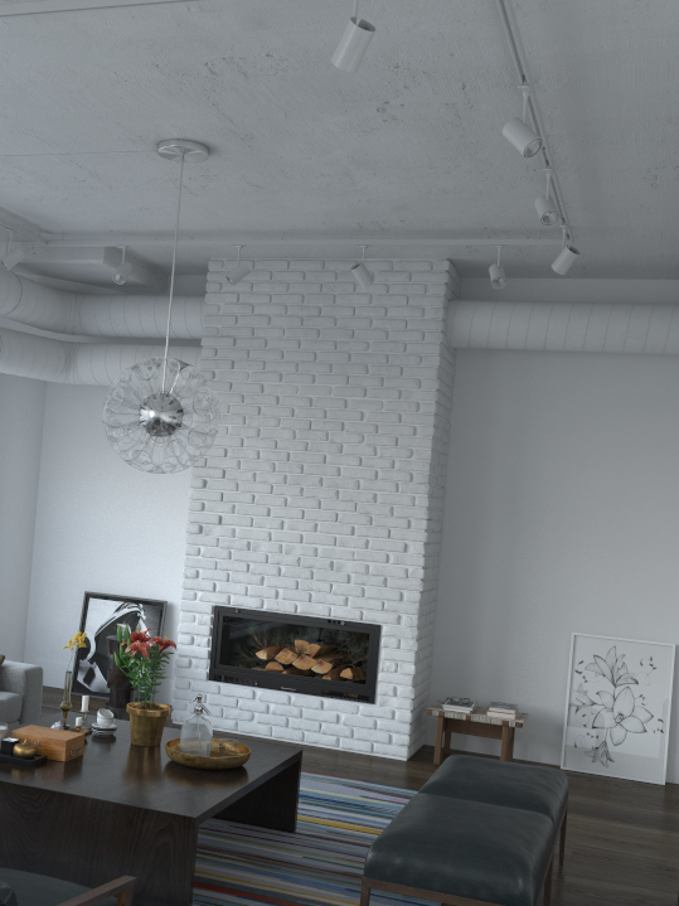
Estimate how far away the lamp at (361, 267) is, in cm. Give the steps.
Edges: (362, 246), (372, 284)
Physical size ≈ 23.5 cm
Apparent size = √((372 − 362)² + (284 − 246)²) = 39 px
Focal length ≈ 1120 px
Distance = focal length × physical size / apparent size = 1120 × 23.5 / 39 = 674.9 cm
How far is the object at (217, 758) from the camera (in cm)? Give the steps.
Edges: (166, 753), (250, 753)
Physical size ≈ 37.6 cm
Apparent size = 250 − 166 = 84 px
Distance = focal length × physical size / apparent size = 1120 × 37.6 / 84 = 501.3 cm
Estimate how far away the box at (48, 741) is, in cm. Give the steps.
Edges: (12, 735), (85, 745)
Physical size ≈ 32.4 cm
Apparent size = √((85 − 12)² + (745 − 735)²) = 74 px
Distance = focal length × physical size / apparent size = 1120 × 32.4 / 74 = 490.4 cm
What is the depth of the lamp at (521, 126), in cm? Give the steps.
Edges: (523, 79), (540, 150)
Physical size ≈ 26.2 cm
Apparent size = √((540 − 523)² + (150 − 79)²) = 73 px
Distance = focal length × physical size / apparent size = 1120 × 26.2 / 73 = 402.0 cm
